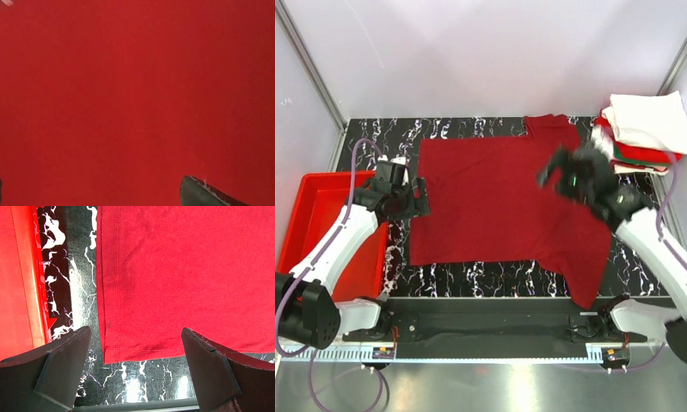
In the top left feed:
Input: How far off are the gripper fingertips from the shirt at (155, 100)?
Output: 25.5 cm, roughly.
